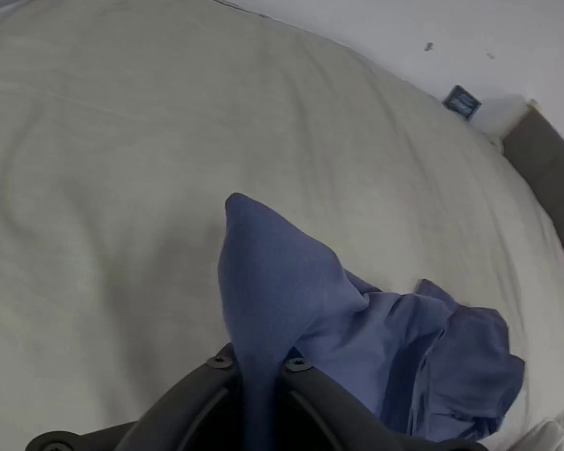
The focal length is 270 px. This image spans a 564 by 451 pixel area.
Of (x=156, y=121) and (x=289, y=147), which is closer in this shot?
(x=156, y=121)

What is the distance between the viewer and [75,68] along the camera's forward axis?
275 millimetres

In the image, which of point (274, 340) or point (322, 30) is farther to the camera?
point (322, 30)

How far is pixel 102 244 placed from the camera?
18.9cm

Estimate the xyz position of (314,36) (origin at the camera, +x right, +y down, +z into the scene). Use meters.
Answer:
(0.116, -0.638, 0.782)

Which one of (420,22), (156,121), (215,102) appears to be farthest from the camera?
(420,22)

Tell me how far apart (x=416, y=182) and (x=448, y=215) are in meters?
0.08

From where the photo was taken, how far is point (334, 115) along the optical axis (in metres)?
0.44

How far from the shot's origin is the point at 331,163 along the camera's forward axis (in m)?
0.36

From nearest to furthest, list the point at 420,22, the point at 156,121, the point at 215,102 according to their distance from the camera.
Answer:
the point at 156,121
the point at 215,102
the point at 420,22

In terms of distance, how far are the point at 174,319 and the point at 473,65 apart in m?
1.40

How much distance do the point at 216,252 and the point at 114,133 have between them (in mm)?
175

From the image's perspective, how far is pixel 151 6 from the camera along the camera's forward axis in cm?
48.8

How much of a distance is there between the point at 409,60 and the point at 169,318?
1.23m

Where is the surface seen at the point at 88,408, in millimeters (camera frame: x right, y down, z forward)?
(-127, 124, 125)

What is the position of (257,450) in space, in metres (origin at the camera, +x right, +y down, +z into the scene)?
(-0.007, 0.080, 0.076)

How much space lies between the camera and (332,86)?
520 millimetres

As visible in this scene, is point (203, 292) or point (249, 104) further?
point (249, 104)

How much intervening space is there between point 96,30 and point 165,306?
1.724 feet

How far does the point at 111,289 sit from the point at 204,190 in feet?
0.41

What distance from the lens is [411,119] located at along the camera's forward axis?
617 mm

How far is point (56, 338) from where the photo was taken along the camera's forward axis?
13.8cm

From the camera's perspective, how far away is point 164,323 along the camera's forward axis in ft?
0.59
